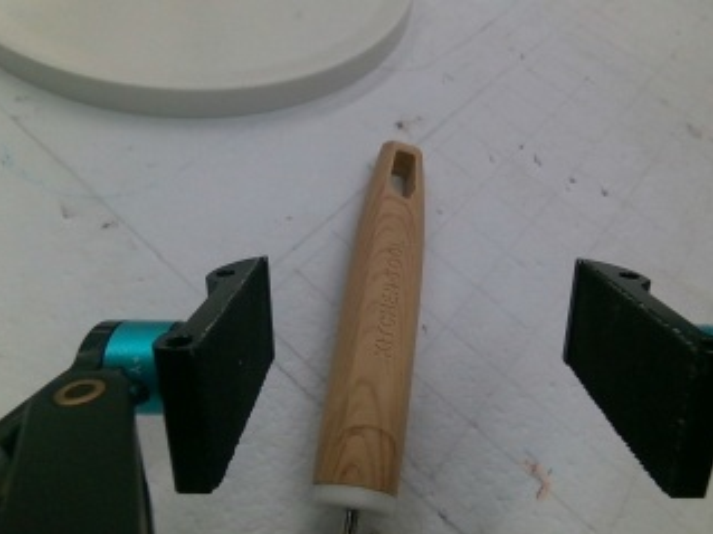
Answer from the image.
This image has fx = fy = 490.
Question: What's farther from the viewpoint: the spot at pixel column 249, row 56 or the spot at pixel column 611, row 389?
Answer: the spot at pixel column 249, row 56

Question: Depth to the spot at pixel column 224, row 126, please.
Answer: 18.4 centimeters

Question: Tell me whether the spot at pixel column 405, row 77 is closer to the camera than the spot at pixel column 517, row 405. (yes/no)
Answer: no

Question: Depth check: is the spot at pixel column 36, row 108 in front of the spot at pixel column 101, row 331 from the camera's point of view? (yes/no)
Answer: no

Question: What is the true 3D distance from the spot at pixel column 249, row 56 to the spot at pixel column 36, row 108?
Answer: 7.7 centimeters

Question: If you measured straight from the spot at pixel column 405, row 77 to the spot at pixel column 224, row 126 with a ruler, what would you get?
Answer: 8.3 centimeters

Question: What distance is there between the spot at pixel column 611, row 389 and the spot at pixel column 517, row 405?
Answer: 6.2 centimeters

